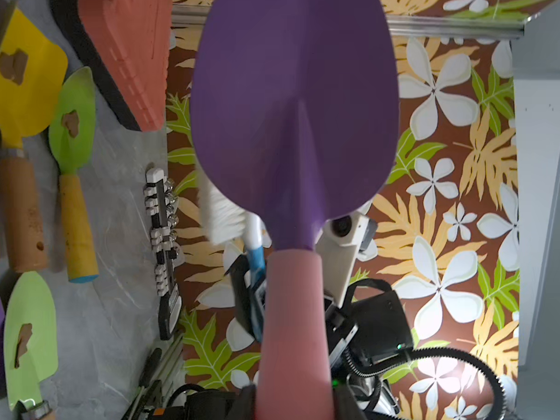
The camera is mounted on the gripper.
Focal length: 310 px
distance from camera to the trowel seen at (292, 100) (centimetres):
10.7
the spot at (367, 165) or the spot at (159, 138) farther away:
spot at (159, 138)
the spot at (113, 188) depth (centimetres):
44.5
